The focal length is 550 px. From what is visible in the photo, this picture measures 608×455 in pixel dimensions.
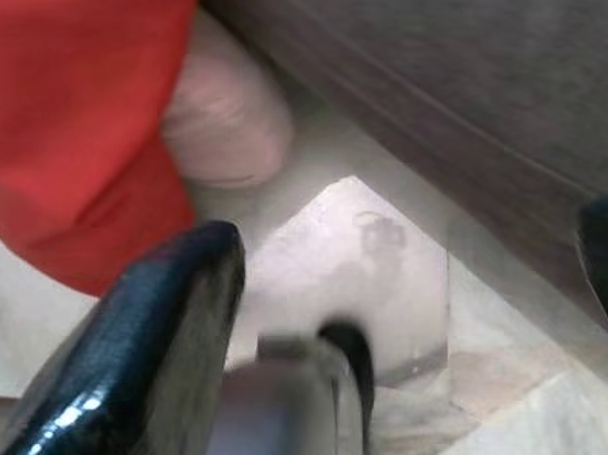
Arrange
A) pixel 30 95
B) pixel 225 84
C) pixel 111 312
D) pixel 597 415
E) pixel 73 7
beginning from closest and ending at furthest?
1. pixel 111 312
2. pixel 73 7
3. pixel 30 95
4. pixel 225 84
5. pixel 597 415

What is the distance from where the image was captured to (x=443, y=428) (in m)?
0.636

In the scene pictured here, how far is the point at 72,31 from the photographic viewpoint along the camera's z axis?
216mm

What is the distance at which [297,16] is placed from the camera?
0.260m

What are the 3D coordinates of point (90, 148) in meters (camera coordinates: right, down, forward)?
(-0.108, -0.040, 0.276)

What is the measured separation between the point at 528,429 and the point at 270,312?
333mm

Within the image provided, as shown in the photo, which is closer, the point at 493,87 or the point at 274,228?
the point at 493,87

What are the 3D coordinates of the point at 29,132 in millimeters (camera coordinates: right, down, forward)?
(-130, -45, 260)

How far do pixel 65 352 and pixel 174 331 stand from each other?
1.2 centimetres

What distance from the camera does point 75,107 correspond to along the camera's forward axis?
251mm

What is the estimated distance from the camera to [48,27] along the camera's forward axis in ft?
0.697

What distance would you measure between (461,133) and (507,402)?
0.478m

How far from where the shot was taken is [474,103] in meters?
0.236

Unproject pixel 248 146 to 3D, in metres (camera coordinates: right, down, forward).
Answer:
(-0.044, -0.063, 0.430)

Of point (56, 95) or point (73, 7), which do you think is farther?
point (56, 95)

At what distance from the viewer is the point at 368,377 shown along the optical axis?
631 millimetres

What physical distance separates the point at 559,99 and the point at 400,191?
42.5 cm

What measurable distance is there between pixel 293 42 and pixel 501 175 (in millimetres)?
125

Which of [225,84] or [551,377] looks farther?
[551,377]

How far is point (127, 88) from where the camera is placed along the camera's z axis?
0.837 ft

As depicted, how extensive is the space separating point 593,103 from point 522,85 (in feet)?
0.095

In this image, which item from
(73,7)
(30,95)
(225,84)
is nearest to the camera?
(73,7)

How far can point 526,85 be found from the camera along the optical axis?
0.219 m
